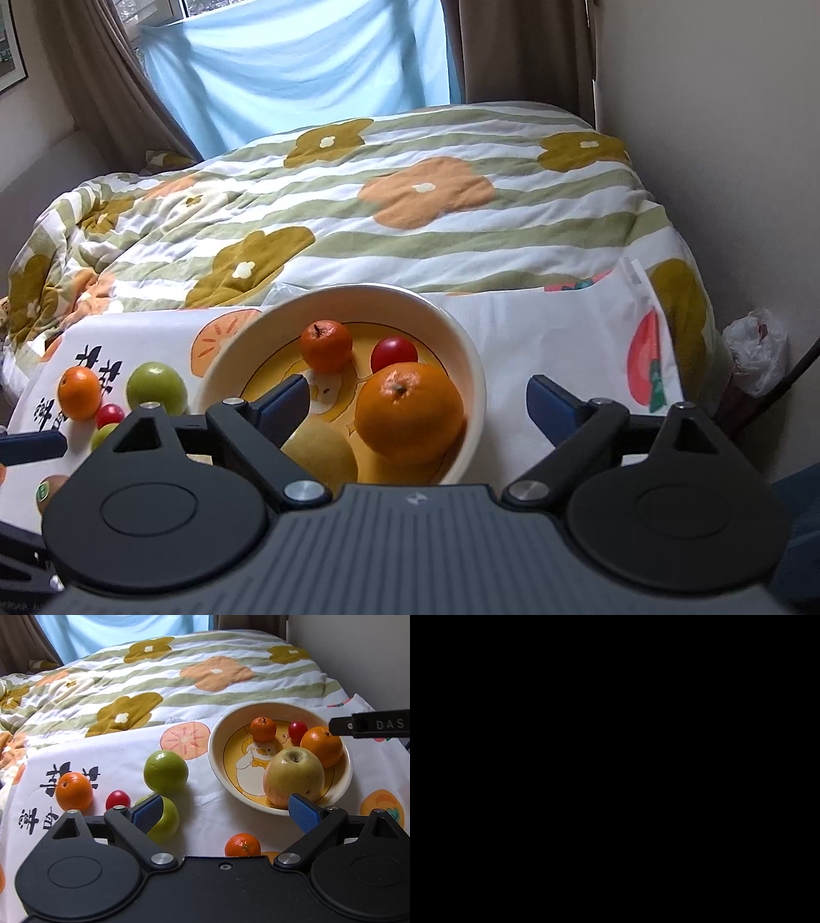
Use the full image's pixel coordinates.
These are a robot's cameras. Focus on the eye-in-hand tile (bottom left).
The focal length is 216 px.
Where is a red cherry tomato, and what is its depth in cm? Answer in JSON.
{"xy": [297, 729], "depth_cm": 31.0}
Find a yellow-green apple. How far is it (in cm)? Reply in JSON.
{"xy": [292, 775], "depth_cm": 21.3}
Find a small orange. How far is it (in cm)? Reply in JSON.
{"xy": [243, 845], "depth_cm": 19.7}
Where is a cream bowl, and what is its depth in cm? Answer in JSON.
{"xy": [213, 746], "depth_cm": 28.1}
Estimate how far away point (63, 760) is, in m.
0.301
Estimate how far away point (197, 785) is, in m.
0.278
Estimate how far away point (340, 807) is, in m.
0.252
